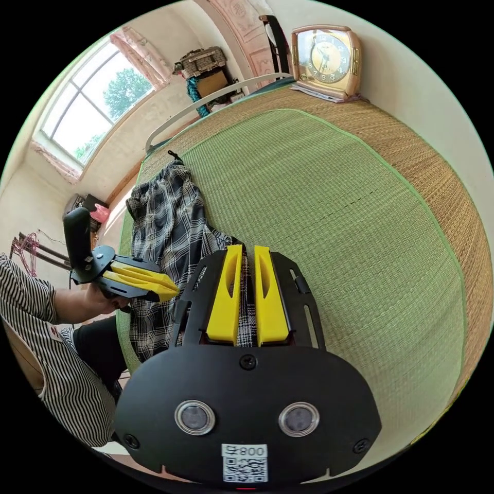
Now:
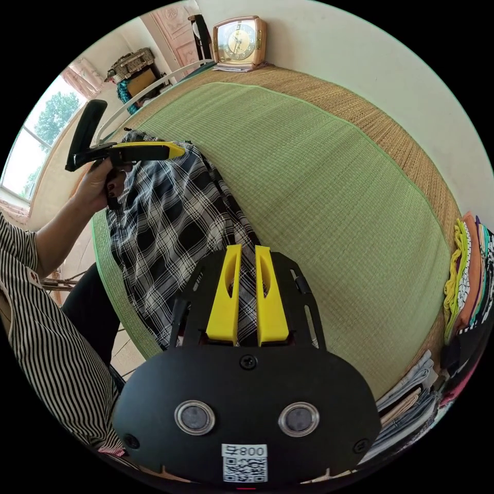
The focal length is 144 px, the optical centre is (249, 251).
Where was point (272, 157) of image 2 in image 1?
[355, 334]
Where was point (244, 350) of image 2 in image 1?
on the gripper
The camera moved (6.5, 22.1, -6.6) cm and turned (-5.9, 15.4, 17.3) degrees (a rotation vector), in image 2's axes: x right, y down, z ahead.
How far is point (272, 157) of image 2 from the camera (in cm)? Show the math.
In image 1: (355, 334)
Lens distortion: too large to triangulate
Depth by eye ≈ 23.3 cm
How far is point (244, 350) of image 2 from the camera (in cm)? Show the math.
In image 1: it moves with the camera, so can't triangulate
Depth by eye ≈ 4.9 cm
